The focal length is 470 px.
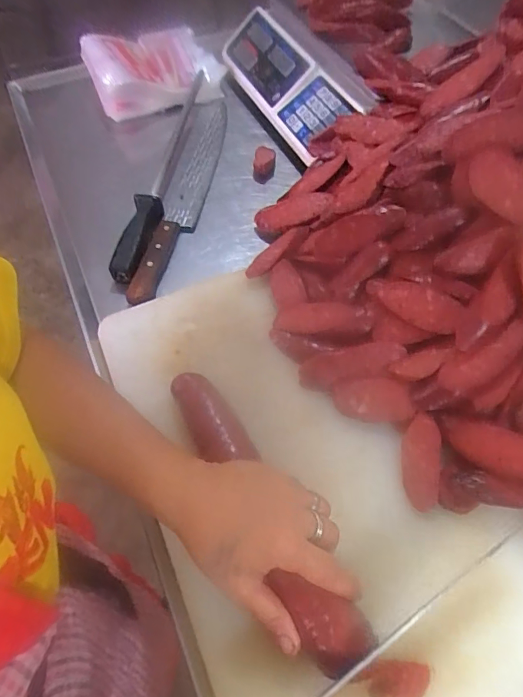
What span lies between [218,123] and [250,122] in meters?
0.049

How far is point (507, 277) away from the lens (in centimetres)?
40.1

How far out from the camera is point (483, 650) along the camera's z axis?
337 mm

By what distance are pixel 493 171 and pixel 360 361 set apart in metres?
0.216

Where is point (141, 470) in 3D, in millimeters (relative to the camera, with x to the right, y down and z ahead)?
(-85, 86, 333)

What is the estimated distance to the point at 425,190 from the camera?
477 millimetres

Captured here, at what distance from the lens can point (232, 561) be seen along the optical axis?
0.306 m

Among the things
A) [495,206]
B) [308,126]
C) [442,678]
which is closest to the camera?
[442,678]

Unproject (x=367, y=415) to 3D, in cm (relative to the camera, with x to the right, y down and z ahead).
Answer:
(9.7, 6.1, 43.0)

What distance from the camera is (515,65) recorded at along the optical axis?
0.475 meters

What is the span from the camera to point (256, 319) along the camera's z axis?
0.495 metres

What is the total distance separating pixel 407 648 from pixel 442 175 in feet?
1.379

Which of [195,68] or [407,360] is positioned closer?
[407,360]

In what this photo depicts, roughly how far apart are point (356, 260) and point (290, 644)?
0.341 metres

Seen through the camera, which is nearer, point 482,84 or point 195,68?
point 482,84

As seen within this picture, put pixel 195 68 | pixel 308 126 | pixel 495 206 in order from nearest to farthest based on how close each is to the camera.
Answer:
1. pixel 495 206
2. pixel 308 126
3. pixel 195 68

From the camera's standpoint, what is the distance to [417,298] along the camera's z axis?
432 millimetres

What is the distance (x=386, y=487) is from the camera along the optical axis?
0.401 m

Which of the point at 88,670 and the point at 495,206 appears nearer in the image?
the point at 88,670

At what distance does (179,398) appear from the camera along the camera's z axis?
16.46 inches

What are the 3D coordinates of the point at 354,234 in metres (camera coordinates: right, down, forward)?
(0.095, -0.116, 0.480)

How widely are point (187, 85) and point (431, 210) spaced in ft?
1.499

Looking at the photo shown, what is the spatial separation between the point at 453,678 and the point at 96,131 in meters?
0.804
